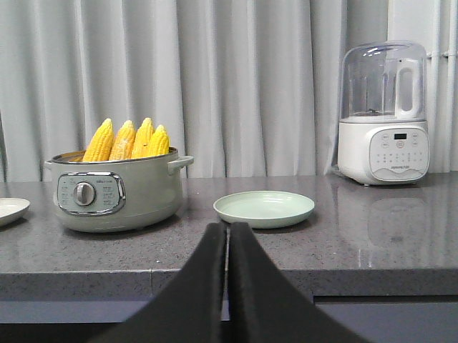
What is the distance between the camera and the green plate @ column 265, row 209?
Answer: The camera's distance to the green plate @ column 265, row 209 comes out to 0.736 m.
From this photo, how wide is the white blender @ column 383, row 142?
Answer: The physical width of the white blender @ column 383, row 142 comes out to 0.219 m.
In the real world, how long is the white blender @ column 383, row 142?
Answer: The maximum extent of the white blender @ column 383, row 142 is roughly 0.352 m.
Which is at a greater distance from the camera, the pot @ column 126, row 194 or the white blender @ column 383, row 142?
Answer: Between the white blender @ column 383, row 142 and the pot @ column 126, row 194, the one that lies farther from the camera is the white blender.
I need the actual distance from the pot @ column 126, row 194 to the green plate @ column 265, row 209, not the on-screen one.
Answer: Between the pot @ column 126, row 194 and the green plate @ column 265, row 209, the distance is 0.283 m.
